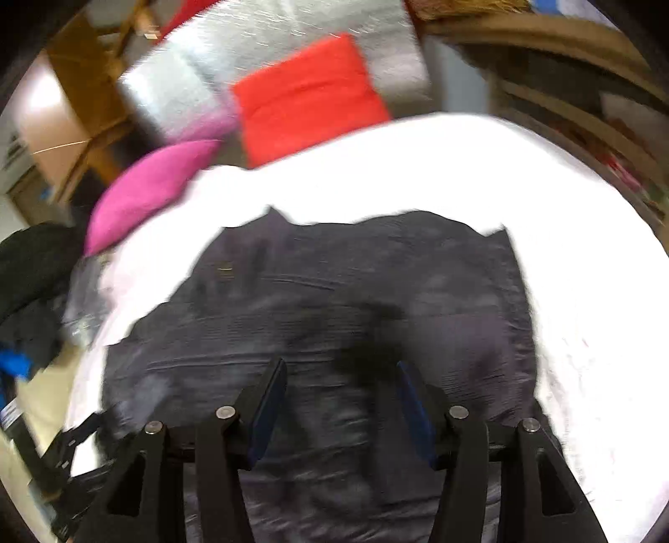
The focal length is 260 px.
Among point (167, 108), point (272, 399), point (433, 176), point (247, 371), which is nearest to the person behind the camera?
point (272, 399)

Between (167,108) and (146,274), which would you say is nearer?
(146,274)

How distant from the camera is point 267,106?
0.540m

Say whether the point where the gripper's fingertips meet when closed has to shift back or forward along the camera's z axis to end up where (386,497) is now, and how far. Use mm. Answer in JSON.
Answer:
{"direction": "back", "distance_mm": 35}

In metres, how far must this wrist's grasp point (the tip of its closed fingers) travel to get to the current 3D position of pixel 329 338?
0.025

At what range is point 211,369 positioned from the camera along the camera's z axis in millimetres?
160

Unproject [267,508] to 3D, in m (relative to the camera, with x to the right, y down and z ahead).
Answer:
(-0.036, 0.109, 0.092)

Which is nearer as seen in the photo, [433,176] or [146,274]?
[433,176]

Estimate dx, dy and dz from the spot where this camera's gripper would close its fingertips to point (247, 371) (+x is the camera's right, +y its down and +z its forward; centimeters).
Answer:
(-5.8, 1.3, 2.1)

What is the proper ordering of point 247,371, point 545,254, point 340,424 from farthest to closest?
1. point 545,254
2. point 247,371
3. point 340,424

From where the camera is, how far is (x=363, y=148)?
0.403 meters

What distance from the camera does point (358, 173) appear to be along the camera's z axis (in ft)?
1.113

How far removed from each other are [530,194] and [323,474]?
32.0cm

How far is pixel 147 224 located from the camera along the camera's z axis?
1.516 ft

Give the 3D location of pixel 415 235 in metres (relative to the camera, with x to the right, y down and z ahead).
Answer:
(0.060, -0.045, 0.190)

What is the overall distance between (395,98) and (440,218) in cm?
68.9

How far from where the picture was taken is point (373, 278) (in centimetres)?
18.2

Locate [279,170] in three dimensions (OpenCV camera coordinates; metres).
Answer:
(-0.117, -0.247, 0.464)

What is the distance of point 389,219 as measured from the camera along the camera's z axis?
21.6 cm

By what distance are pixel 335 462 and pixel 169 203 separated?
1.919 feet

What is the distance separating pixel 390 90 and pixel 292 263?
71.7 cm

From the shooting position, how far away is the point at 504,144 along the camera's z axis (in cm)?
28.8

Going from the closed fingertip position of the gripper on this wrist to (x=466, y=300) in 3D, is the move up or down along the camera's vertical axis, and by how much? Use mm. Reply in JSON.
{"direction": "up", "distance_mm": 32}

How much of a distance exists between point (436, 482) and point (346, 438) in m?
0.052

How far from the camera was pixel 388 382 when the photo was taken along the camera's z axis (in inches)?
5.02

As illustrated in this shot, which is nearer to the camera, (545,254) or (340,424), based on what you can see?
(340,424)

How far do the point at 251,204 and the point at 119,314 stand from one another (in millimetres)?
393
